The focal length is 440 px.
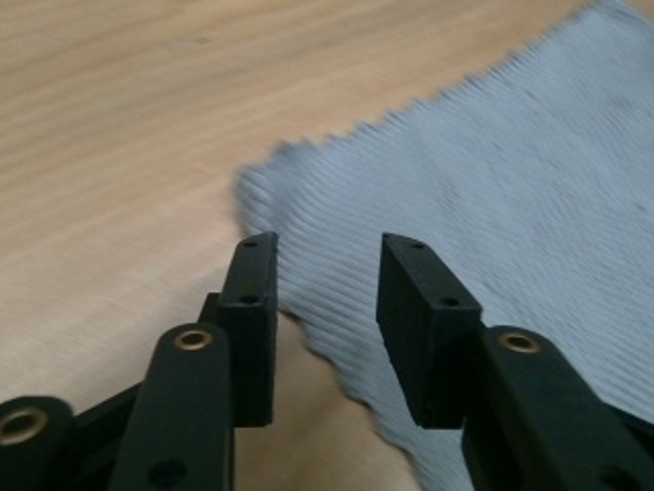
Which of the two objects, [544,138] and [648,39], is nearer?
[544,138]

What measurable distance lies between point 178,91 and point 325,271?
83mm

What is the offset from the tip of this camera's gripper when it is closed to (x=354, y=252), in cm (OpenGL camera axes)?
(0.8, 0.4, -1.5)

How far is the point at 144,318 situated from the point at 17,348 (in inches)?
1.13

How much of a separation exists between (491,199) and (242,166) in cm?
8.1

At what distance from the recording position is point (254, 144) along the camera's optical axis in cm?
14.2

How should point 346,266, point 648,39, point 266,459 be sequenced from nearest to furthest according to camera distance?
point 266,459
point 346,266
point 648,39

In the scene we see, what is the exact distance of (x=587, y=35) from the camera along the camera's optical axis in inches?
8.46

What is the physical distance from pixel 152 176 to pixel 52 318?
4.9cm

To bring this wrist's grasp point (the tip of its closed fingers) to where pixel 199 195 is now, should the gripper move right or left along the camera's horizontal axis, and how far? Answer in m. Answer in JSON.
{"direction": "left", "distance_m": 0.037}

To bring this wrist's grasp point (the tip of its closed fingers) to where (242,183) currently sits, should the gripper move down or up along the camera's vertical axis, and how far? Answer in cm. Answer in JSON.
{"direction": "up", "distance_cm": 2.5}

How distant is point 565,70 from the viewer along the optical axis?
0.197 m

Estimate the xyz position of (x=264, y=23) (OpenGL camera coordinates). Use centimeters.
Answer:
(-2.5, 9.0, -17.6)

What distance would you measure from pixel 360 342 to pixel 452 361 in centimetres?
4.2

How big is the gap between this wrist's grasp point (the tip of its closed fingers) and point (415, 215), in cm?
4.1

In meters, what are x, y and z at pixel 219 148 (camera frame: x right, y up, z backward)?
(-0.034, 0.031, -0.138)

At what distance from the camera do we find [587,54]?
0.207 meters

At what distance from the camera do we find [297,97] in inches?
6.20

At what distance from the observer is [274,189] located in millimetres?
133

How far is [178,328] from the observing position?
6.8cm

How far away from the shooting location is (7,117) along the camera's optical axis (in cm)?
12.7

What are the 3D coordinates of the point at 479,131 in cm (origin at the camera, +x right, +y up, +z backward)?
(5.5, 4.1, -16.6)

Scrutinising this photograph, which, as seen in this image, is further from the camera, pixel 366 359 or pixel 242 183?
pixel 242 183

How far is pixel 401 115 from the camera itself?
162mm

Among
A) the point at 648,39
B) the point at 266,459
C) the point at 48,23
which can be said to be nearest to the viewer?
the point at 266,459

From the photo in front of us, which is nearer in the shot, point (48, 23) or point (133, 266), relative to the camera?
point (133, 266)
